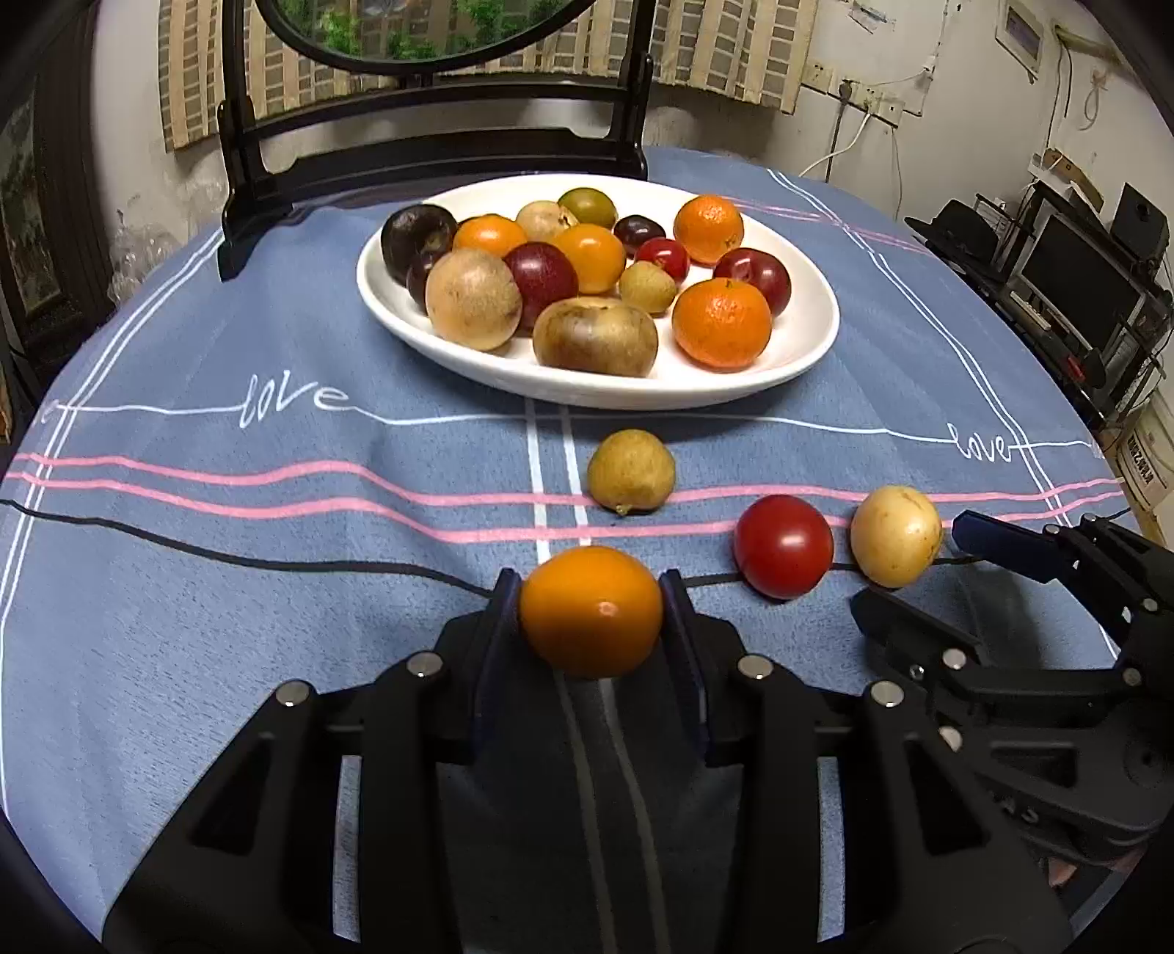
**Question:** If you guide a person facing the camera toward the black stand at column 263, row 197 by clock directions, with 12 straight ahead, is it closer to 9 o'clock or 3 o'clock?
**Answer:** 3 o'clock

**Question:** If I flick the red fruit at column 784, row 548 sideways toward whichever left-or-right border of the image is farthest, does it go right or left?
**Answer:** left

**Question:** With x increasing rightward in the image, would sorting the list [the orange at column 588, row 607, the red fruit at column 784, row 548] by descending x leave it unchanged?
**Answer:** no

